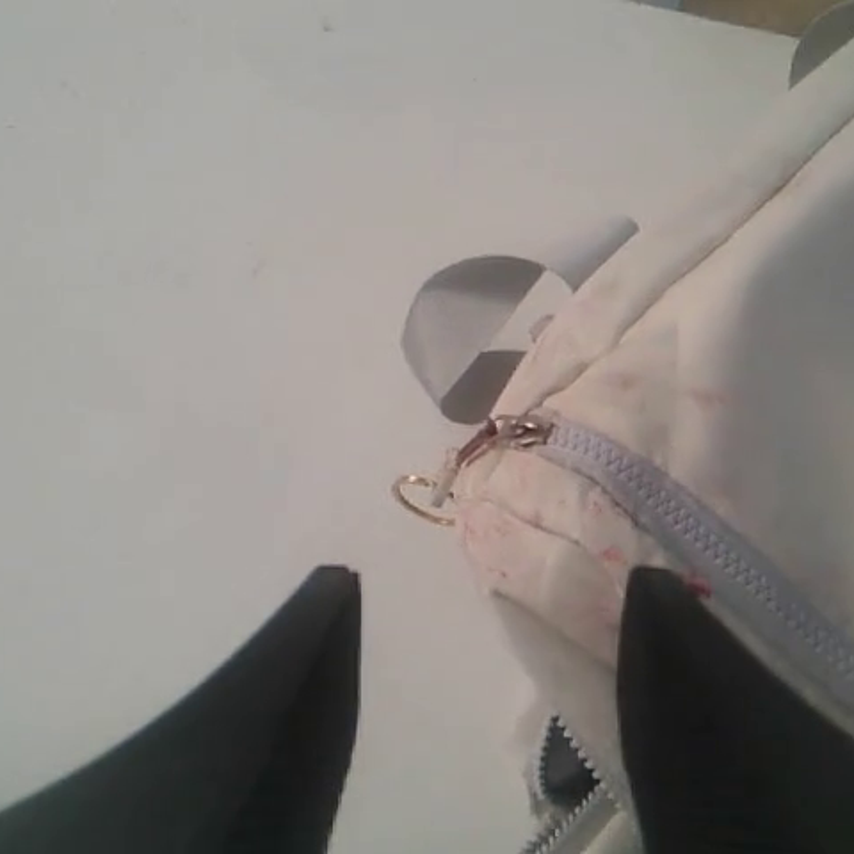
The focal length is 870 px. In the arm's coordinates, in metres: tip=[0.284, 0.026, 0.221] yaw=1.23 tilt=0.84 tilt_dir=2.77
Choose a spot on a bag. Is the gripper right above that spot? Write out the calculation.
Bag: at (844, 356)
Going straight down, the gripper lands at: (465, 767)
Offset right in the image ≈ 0.117 m
Offset up in the image ≈ 0.112 m
Image right, in the arm's axes = (cos(yaw), sin(yaw)) = (cos(1.23), sin(1.23)) = (0.334, 0.942)
Image up, in the arm's axes = (-sin(yaw), cos(yaw)) = (-0.942, 0.334)
Move = offset right · image right + offset up · image up = 0.117 · (0.334, 0.942) + 0.112 · (-0.942, 0.334) = (-0.066, 0.148) m
Goal = tip + move = (0.284, 0.026) + (-0.066, 0.148) = (0.218, 0.174) m
Length of the move = √((-0.066)² + 0.148²) = 0.162 m
Lined up (within 0.02 m)? 0.162 ≥ 0.02, so no
